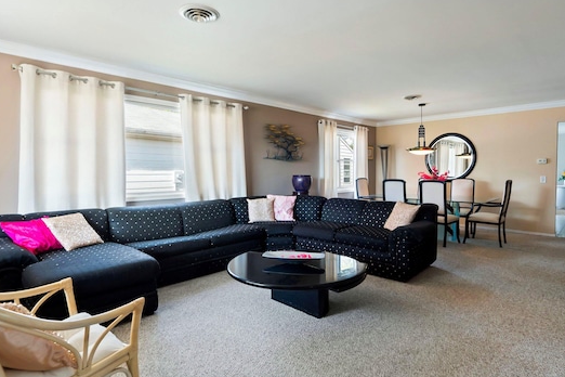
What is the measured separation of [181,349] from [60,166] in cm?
248

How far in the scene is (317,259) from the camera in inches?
107

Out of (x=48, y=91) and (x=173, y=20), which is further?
(x=48, y=91)

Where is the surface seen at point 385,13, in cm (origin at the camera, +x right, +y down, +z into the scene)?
(82, -139, 235)

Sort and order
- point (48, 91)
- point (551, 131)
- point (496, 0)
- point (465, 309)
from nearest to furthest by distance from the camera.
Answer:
point (496, 0) < point (465, 309) < point (48, 91) < point (551, 131)

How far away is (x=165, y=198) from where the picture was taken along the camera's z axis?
4.32 meters

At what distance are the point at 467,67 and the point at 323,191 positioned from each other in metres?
3.43

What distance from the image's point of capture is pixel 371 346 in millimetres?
2064

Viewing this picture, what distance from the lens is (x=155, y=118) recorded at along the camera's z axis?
4.22 metres

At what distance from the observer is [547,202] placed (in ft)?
16.8

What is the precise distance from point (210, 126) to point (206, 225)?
147cm

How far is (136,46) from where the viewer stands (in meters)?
3.15

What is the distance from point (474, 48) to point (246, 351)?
3.42 meters

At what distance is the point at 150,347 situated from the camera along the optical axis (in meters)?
2.20

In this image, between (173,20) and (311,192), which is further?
(311,192)

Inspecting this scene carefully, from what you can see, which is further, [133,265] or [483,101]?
[483,101]

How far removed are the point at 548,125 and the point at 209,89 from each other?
582cm

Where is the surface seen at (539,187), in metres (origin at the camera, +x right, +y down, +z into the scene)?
(4.64, -0.01, 5.19)

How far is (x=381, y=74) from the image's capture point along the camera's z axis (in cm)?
382

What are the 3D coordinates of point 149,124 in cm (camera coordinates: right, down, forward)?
(-174, -86, 418)

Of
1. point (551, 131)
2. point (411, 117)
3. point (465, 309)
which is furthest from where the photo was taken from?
point (411, 117)

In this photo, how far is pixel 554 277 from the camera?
3.13 metres

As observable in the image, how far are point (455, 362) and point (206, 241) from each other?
2678 millimetres
